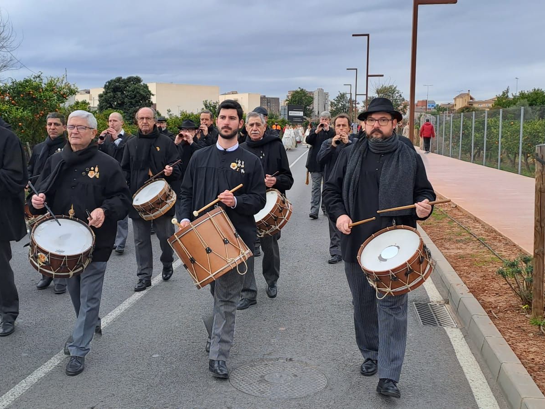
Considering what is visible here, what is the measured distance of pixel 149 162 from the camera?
790cm

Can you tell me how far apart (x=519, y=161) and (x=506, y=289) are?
1531 centimetres

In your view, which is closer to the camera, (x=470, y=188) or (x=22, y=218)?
(x=22, y=218)

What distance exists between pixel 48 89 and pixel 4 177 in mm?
11314

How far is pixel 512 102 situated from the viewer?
57.0m

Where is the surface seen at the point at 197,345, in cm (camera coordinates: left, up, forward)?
(63, -118, 545)

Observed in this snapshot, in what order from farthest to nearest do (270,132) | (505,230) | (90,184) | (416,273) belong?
(505,230), (270,132), (90,184), (416,273)

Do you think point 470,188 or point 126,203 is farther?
point 470,188

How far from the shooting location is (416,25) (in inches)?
667

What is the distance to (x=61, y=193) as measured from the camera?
16.7 ft

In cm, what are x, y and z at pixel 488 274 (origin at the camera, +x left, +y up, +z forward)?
(-248, -80, 755)

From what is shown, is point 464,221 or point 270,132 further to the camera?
point 464,221

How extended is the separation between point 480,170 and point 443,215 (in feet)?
39.0

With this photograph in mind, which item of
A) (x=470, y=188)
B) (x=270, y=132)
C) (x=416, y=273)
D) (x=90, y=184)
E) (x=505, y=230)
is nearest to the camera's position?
(x=416, y=273)

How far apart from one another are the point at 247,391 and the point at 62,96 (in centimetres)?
1323

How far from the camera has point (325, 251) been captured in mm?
9528

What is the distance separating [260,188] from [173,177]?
3173 millimetres

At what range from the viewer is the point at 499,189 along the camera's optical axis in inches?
661

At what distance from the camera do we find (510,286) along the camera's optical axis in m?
6.30

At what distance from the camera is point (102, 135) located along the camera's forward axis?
9.33 m

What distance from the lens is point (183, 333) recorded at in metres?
5.73

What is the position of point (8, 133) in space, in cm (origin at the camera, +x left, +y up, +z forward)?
(221, 60, 536)

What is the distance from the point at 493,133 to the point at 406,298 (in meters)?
23.0
